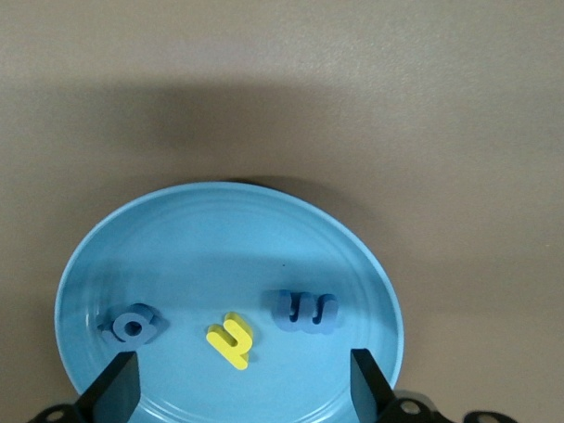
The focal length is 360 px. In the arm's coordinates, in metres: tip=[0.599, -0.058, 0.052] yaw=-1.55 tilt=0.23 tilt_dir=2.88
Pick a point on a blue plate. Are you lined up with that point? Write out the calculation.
Blue plate: at (202, 250)
Spot straight below the gripper: (255, 294)
Error right in the image ~ -0.030 m
Error up in the image ~ 0.028 m
Image right, in the arm's axes = (cos(yaw), sin(yaw)) = (cos(-1.55), sin(-1.55)) = (0.021, -1.000)
Image up, in the arm's axes = (-sin(yaw), cos(yaw)) = (1.000, 0.021)
Move = error right * image right + error up * image up = -0.030 * (0.021, -1.000) + 0.028 * (1.000, 0.021) = (0.027, 0.031) m
New position = tip + move = (0.599, -0.058) + (0.027, 0.031) = (0.626, -0.027) m
Distance to move = sqrt(0.027**2 + 0.031**2) = 0.041 m
Lined up (within 0.02 m)? 0.041 >= 0.02, so no
